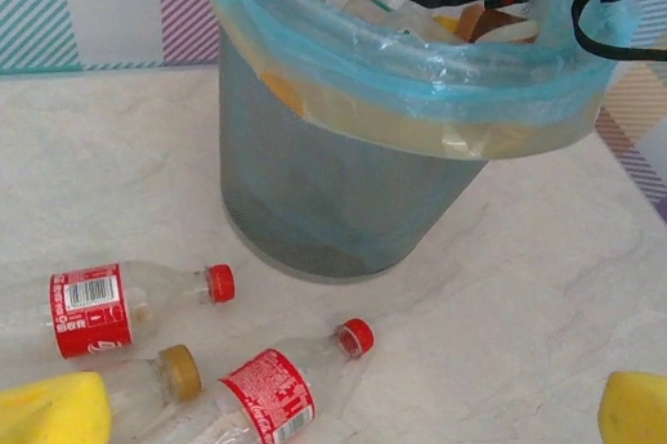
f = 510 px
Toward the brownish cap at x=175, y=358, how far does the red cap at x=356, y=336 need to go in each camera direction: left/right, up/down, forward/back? Left by 12.9 cm, down by 0.2 cm, back by 5.7 cm.
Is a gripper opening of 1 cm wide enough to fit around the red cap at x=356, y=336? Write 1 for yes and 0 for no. 0
